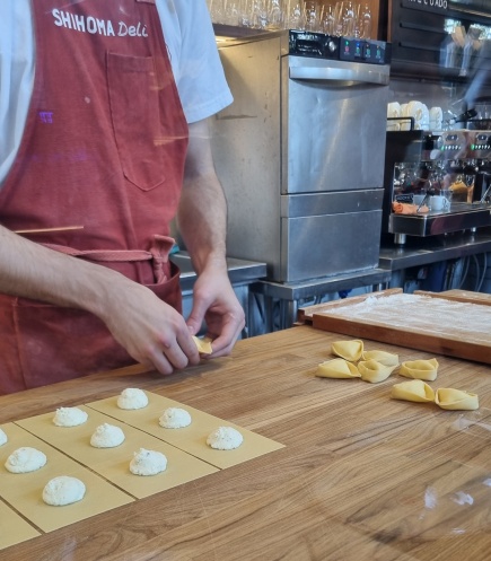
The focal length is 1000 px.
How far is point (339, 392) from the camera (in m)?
1.39
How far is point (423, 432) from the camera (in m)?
1.27
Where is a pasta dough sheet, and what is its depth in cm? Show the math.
Location: (120, 453)
Opposite edges: (18, 421), (215, 471)
Span in the image = sqrt((215 - 18)^2 + (471 - 421)^2) = 203 px
Physical span ≈ 24.5 cm
Depth = focal length * physical span / span in the image = 1000 * 24.5 / 203 = 120.7 cm
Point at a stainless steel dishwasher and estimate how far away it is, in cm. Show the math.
Location: (303, 152)
Opposite edges: (303, 33), (305, 277)
Span in the image = sqrt((305 - 303)^2 + (277 - 33)^2) = 244 px
Physical span ≈ 58.3 cm
Depth = focal length * physical span / span in the image = 1000 * 58.3 / 244 = 238.9 cm
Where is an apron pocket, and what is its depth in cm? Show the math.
Location: (137, 119)
Opposite edges: (126, 57), (147, 190)
Span in the image = sqrt((147 - 126)^2 + (190 - 57)^2) = 135 px
Physical span ≈ 21.5 cm
Depth = focal length * physical span / span in the image = 1000 * 21.5 / 135 = 159.3 cm
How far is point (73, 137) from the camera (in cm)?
151.2
